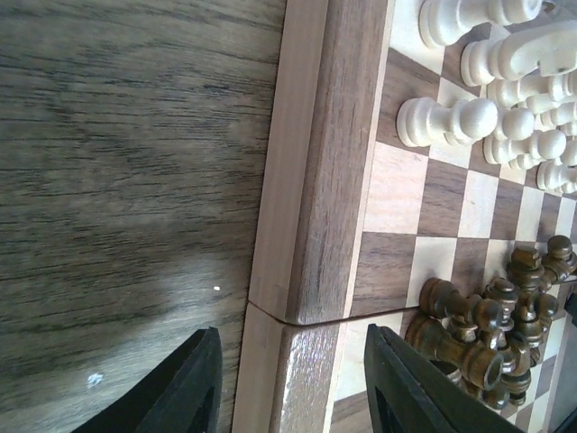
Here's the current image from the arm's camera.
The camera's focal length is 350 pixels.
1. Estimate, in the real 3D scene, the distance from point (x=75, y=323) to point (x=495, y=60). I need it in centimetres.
About 16.3 cm
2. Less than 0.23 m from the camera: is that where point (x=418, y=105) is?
Yes
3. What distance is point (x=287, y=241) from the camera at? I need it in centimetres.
About 10.4 cm
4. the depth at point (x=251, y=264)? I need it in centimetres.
About 12.2 cm
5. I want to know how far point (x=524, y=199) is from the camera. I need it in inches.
About 7.5 in
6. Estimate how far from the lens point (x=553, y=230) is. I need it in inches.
About 8.8 in
